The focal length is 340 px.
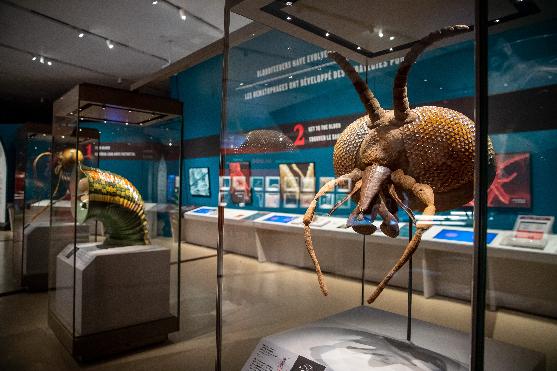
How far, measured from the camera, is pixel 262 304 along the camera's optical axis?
191cm

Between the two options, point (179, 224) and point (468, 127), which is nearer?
point (468, 127)

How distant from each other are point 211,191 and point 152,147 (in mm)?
1933

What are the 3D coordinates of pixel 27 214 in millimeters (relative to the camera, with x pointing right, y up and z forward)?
(-2499, -292, 3387)

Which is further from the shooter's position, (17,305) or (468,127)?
(17,305)

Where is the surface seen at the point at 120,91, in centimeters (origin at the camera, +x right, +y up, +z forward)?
(-107, 64, 231)

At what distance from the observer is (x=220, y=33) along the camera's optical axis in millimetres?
3998

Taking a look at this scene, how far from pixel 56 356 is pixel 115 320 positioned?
0.40 metres

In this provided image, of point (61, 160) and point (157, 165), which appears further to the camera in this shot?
point (61, 160)

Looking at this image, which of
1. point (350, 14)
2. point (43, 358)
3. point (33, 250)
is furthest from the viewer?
point (33, 250)

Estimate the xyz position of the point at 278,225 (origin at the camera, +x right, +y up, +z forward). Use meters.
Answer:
(0.00, -0.18, 1.52)

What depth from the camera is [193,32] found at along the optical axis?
4.01m

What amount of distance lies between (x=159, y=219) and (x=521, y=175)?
2.29 metres

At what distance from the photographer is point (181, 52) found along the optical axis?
14.7ft

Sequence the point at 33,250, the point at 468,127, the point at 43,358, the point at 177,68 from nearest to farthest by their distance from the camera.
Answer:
the point at 468,127, the point at 43,358, the point at 177,68, the point at 33,250

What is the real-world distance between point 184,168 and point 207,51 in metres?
0.92

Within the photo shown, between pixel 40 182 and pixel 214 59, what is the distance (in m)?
2.37

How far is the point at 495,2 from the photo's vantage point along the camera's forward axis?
0.67m

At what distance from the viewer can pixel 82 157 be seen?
2270mm

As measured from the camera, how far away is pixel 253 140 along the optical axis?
1.46 meters

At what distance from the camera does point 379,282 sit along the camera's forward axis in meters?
1.28

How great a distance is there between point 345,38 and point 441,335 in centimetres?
102

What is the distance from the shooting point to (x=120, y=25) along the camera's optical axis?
3650 mm
